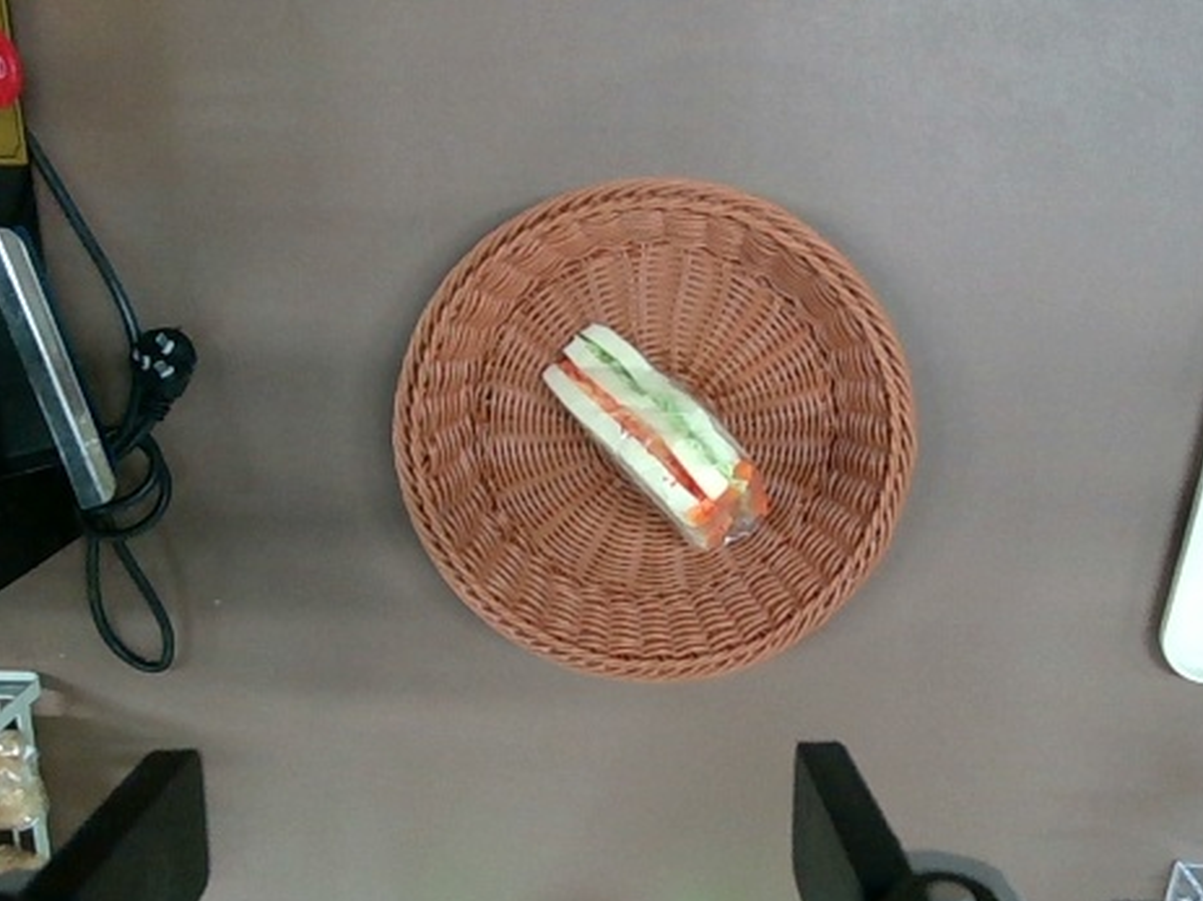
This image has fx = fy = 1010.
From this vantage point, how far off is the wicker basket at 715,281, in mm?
585

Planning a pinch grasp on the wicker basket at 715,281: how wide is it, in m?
0.291

